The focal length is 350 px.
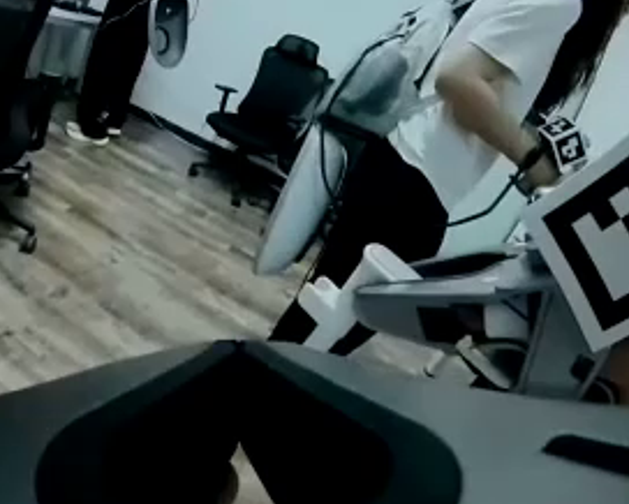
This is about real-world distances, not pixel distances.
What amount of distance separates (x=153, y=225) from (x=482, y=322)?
1.682 metres

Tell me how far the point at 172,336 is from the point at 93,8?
2816 mm

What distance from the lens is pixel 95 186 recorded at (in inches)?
62.35

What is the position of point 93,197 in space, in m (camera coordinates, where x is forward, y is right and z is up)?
(1.504, -1.095, 0.236)

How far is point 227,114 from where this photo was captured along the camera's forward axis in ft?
7.374

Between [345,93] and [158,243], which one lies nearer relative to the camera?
[345,93]

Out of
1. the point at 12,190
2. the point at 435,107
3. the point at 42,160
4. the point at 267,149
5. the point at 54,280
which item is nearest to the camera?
the point at 435,107

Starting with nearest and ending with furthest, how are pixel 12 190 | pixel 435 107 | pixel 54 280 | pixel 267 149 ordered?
1. pixel 435 107
2. pixel 54 280
3. pixel 12 190
4. pixel 267 149

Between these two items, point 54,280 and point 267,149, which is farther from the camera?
point 267,149

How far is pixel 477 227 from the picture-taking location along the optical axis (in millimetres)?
2489

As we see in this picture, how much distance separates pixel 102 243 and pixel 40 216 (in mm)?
311

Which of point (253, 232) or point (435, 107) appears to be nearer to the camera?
point (435, 107)

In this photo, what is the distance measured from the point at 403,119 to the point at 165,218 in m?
1.405

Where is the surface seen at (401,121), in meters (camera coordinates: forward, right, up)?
(0.675, 0.183, 0.257)

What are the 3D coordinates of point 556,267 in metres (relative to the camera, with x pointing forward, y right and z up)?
(0.123, 0.089, -0.009)

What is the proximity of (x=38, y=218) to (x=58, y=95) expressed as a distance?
1.796 m

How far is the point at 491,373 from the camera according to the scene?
0.179 meters

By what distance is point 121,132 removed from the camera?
2.222 m

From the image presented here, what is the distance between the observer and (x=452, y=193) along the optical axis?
27.54 inches

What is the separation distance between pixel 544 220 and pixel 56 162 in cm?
210.2

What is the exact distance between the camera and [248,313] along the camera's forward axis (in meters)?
1.480

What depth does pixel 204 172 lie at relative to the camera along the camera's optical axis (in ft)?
7.855

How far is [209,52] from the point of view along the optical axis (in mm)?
2333
